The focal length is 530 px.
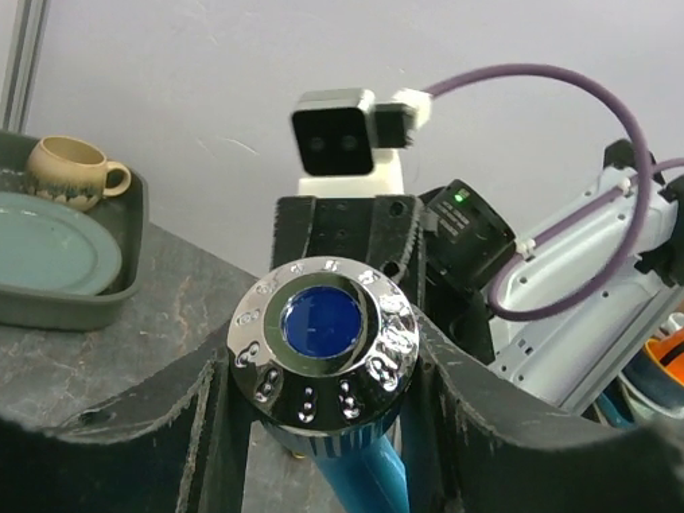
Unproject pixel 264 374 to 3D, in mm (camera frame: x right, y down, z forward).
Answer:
(-14, 21, 93)

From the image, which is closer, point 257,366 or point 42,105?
point 257,366

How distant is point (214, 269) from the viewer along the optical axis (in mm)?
787

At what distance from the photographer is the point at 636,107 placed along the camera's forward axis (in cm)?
70.0

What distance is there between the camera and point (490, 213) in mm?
322

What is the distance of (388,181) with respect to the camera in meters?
0.286

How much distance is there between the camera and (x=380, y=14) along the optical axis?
70.1 cm

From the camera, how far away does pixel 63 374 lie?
1.678 ft

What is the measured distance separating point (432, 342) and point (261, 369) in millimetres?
36

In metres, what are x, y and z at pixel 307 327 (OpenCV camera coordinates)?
(-0.008, 0.016, 0.118)

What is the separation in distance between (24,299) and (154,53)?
433 millimetres

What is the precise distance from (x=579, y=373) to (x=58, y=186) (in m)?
0.656

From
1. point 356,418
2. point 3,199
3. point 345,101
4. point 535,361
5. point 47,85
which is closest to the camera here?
point 356,418

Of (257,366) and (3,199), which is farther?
(3,199)

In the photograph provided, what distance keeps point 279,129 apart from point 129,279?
1.039 ft

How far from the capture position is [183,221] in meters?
0.858

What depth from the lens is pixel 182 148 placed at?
81.4cm

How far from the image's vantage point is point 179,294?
27.53 inches

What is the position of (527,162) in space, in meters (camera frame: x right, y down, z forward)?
(0.262, -0.134, 0.749)

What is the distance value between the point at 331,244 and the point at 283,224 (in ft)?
0.090

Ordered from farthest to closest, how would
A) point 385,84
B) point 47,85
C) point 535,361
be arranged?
1. point 47,85
2. point 385,84
3. point 535,361

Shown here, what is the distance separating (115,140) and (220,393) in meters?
0.834

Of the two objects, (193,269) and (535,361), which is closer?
(535,361)
